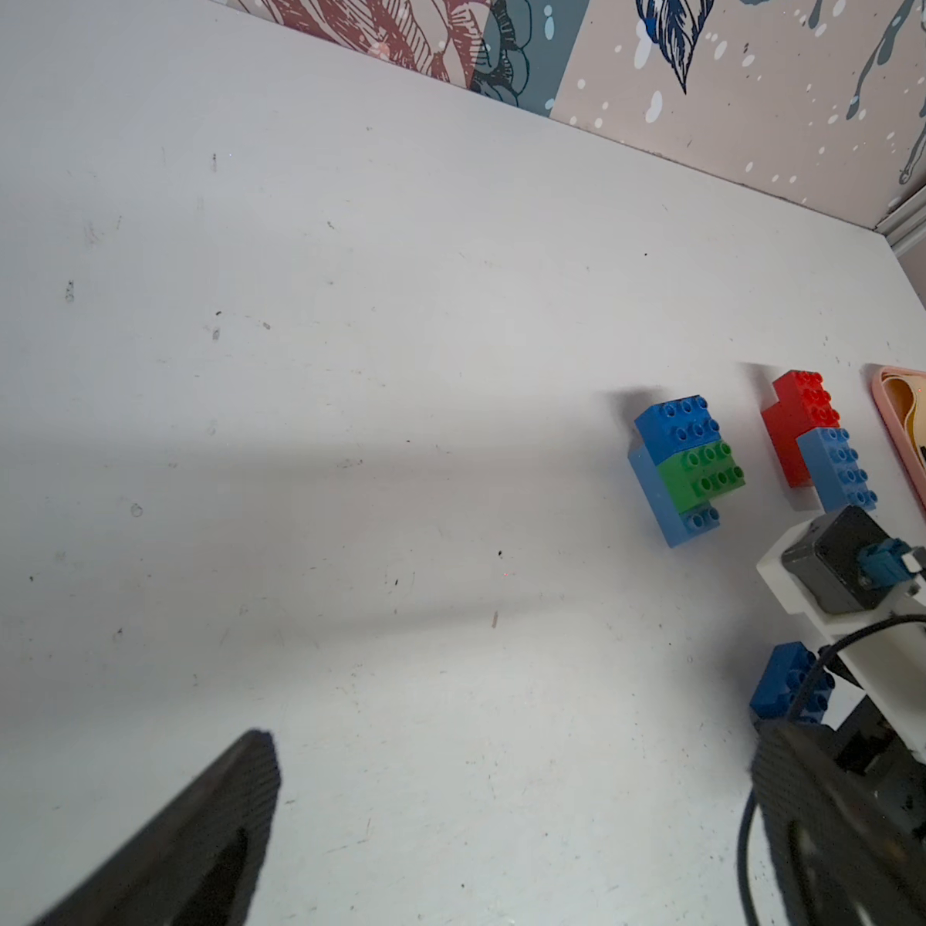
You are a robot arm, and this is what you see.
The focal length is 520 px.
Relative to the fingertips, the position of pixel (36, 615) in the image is higher.
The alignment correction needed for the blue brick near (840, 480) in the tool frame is 24.2 cm right and 10.1 cm down.
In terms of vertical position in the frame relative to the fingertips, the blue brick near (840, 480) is further up.
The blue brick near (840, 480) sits 37.5 cm from the gripper's fingertips.
